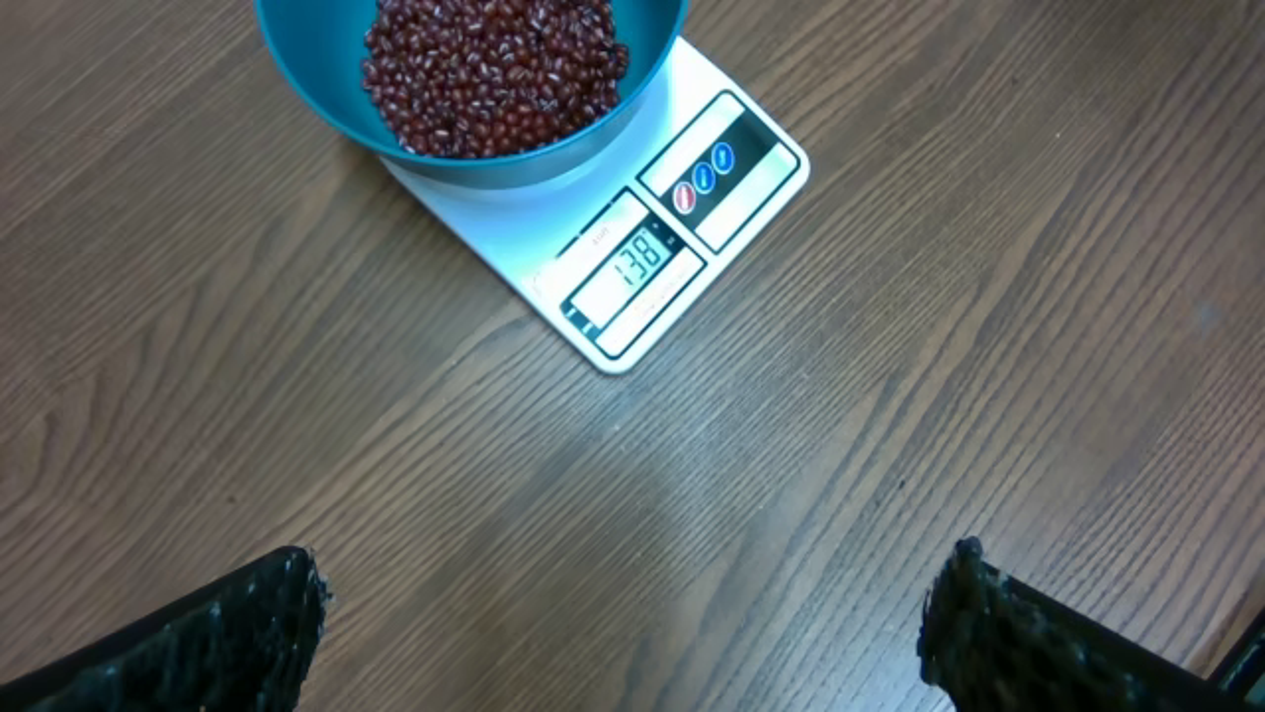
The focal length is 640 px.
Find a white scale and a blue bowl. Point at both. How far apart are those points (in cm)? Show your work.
White scale: at (607, 240), depth: about 31.2 cm
Blue bowl: at (331, 38), depth: about 27.8 cm
Offset in the image plane: about 14.5 cm
Depth offset = 31.2 - 27.8 = 3.4 cm
Total distance = sqrt(offset in the image plane^2 + depth offset^2) = sqrt(14.5^2 + 3.4^2) = 14.9 cm
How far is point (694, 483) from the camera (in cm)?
31.6
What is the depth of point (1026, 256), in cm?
33.7
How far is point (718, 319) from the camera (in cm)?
32.8
